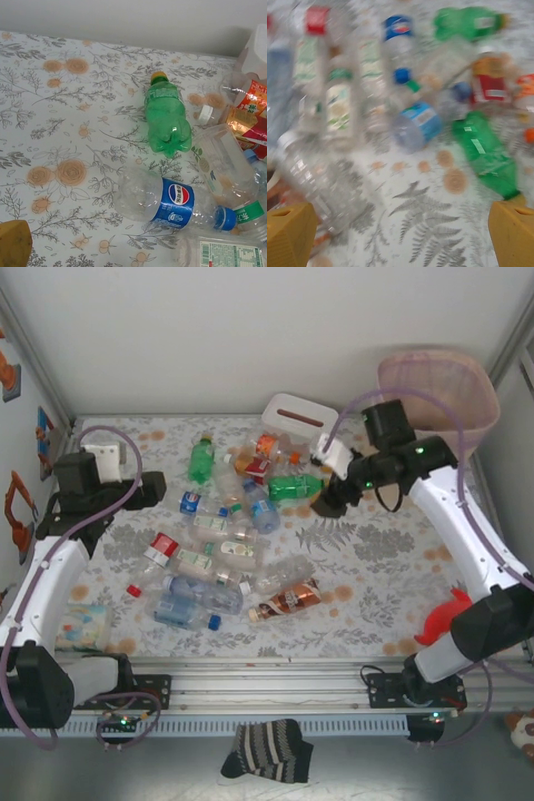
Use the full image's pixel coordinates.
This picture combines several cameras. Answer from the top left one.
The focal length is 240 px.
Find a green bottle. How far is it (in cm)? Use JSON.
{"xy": [166, 114], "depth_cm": 34.0}
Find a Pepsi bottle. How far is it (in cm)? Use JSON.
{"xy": [166, 203], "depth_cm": 27.1}
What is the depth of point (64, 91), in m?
0.391
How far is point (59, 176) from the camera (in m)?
0.321
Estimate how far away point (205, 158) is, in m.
0.326
